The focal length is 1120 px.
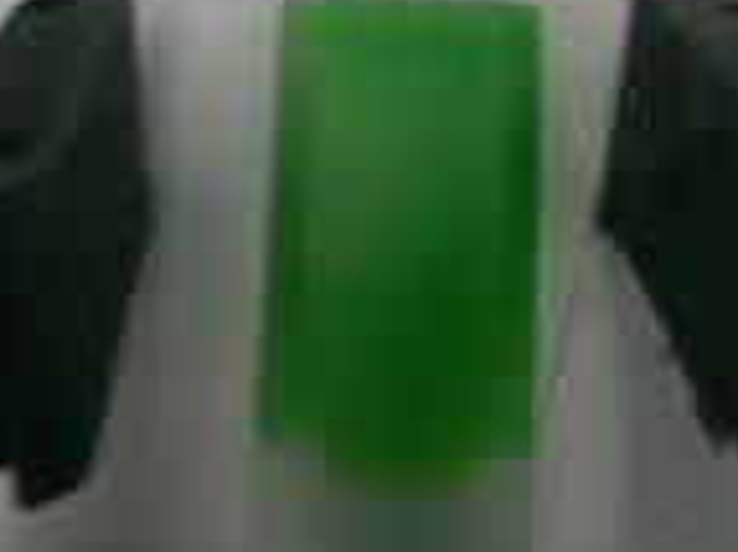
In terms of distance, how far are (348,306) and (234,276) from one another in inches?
0.70

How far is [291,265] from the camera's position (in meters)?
0.09

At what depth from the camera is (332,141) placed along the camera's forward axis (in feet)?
0.29

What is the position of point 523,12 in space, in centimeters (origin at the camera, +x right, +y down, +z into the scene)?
(1.3, -2.3, 9.5)

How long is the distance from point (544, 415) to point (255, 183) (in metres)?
0.03

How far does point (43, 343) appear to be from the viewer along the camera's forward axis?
0.240 ft

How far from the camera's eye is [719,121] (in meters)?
0.08

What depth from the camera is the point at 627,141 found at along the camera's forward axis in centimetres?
9.6

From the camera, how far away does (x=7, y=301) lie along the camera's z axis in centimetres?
7.1

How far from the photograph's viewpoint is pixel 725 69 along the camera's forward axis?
8.2cm

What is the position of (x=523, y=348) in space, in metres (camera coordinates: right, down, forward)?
(0.012, 0.006, 0.092)

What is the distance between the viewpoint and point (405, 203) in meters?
0.09

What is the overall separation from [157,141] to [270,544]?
3.8cm

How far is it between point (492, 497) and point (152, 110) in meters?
0.05

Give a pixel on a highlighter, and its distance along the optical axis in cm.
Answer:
(405, 224), 9.0 cm
